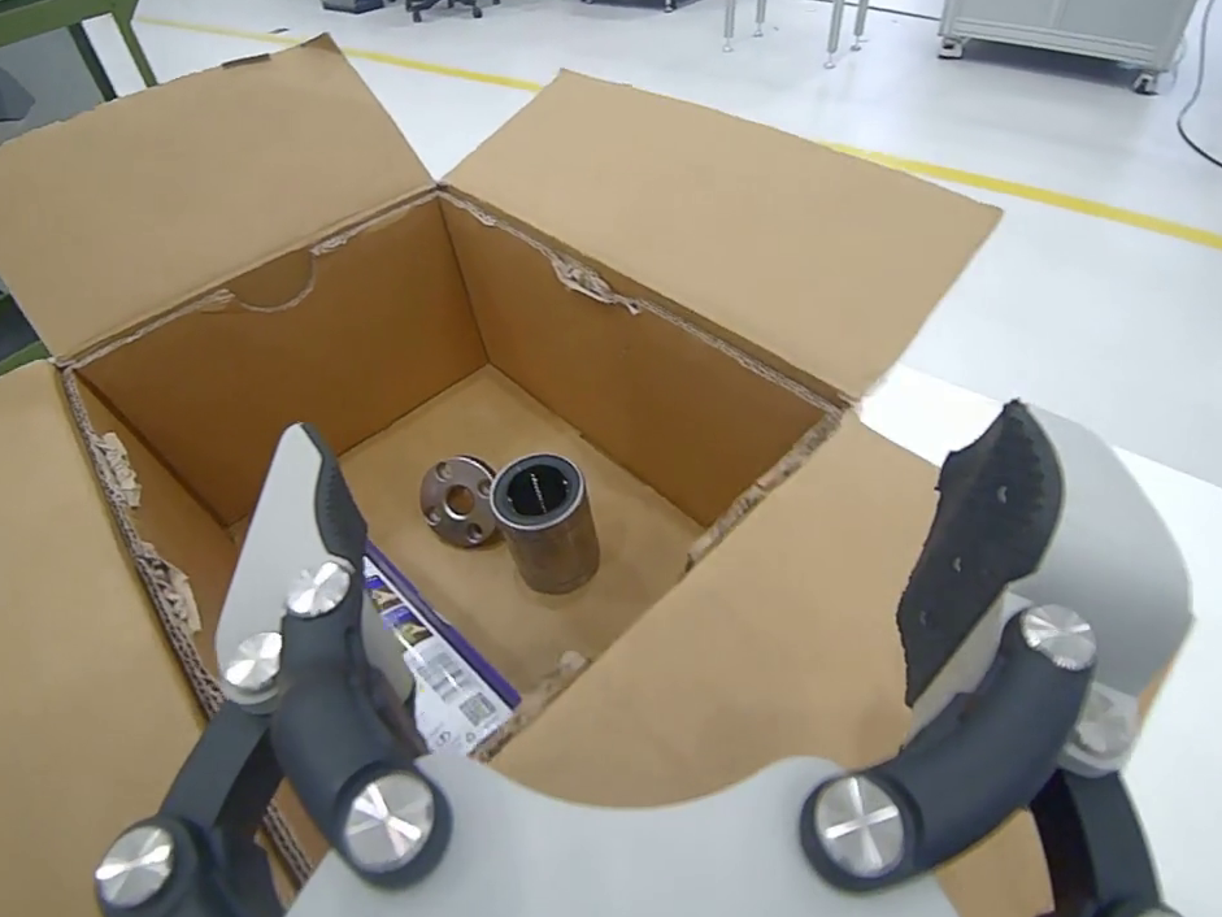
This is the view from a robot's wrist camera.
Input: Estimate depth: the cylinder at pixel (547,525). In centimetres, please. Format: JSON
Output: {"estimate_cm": 32.4}
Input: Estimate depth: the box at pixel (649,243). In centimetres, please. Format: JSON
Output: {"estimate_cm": 31.8}
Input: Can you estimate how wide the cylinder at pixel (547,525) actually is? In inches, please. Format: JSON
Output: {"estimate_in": 1.9}
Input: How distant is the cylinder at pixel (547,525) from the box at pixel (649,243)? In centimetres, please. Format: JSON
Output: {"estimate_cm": 15.4}
